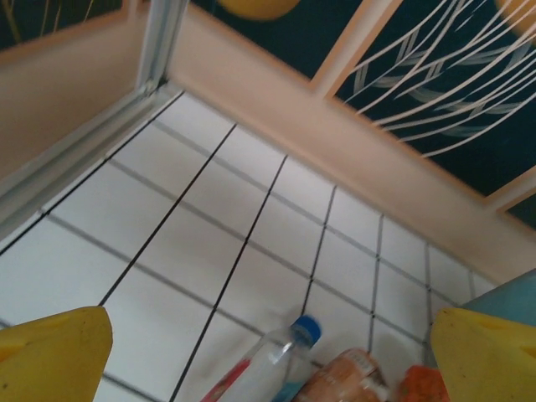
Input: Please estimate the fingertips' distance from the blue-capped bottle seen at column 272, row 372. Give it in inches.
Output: 9.7
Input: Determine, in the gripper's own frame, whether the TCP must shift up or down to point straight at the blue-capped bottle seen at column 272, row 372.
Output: down
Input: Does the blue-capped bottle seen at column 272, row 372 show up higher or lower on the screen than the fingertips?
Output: lower
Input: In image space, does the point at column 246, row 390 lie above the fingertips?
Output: no
